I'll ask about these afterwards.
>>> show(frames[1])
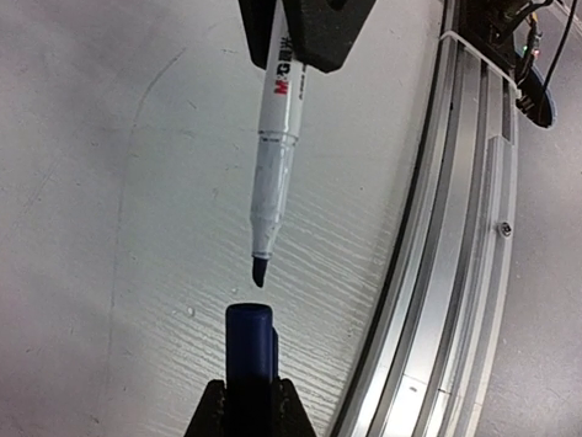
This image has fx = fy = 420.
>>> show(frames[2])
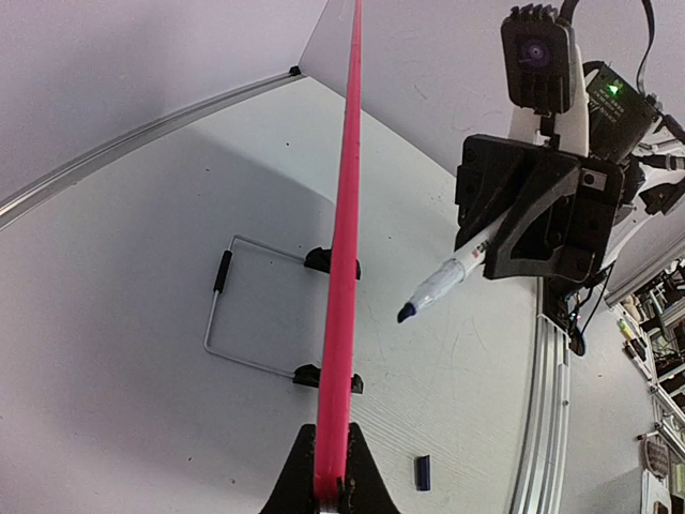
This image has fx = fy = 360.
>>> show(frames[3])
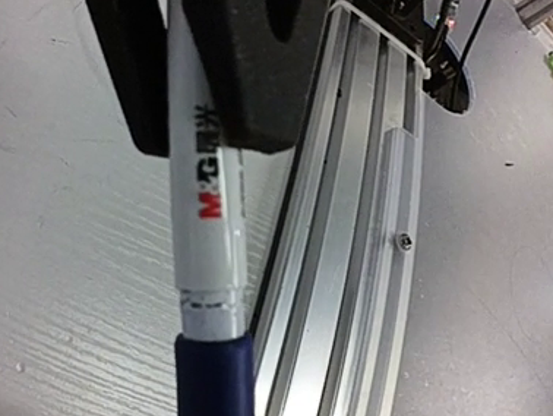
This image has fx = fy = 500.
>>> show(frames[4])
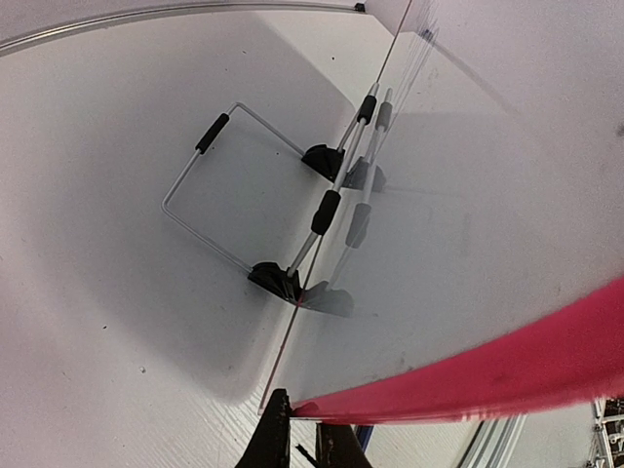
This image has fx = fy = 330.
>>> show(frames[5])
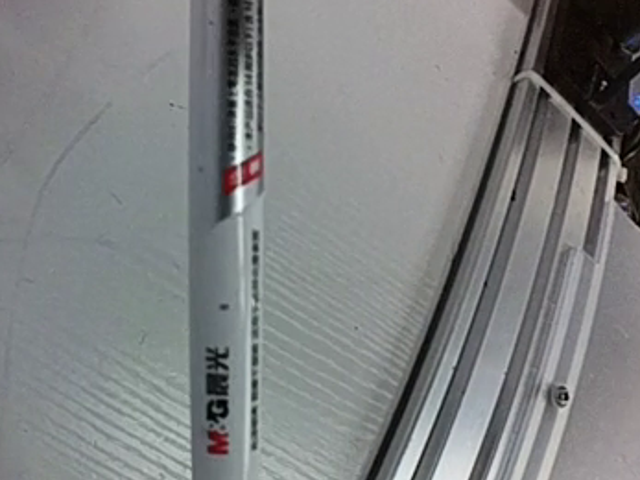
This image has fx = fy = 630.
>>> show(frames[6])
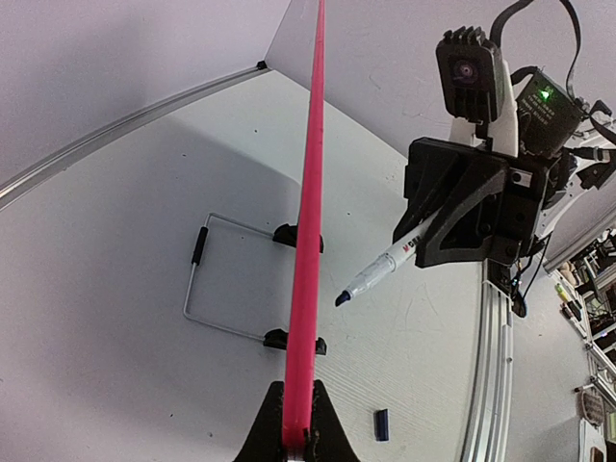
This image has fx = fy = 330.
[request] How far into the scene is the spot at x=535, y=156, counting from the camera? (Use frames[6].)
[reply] Roughly 21 centimetres
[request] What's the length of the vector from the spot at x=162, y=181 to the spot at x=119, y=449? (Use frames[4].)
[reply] Roughly 23 centimetres
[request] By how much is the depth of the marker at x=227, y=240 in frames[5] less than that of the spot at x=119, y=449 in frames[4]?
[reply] 10 centimetres
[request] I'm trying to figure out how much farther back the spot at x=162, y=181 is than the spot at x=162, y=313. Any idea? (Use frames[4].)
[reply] Roughly 4 centimetres
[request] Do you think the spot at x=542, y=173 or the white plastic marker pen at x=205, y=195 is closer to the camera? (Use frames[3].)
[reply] The white plastic marker pen at x=205, y=195
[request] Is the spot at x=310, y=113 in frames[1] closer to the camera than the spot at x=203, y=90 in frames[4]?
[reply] Yes
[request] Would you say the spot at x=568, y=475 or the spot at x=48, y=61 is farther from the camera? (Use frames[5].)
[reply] The spot at x=568, y=475
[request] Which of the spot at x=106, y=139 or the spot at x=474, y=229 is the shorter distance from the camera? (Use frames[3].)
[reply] The spot at x=106, y=139
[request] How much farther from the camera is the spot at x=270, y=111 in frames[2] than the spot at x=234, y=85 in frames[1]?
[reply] 42 centimetres
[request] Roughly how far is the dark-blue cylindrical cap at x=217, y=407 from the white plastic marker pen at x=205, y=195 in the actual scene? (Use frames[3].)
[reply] Roughly 3 centimetres
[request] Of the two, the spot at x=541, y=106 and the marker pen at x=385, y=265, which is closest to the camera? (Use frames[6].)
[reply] The marker pen at x=385, y=265
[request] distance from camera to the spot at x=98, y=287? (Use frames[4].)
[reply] Roughly 22 centimetres
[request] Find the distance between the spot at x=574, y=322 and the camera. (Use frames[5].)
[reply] Roughly 31 centimetres
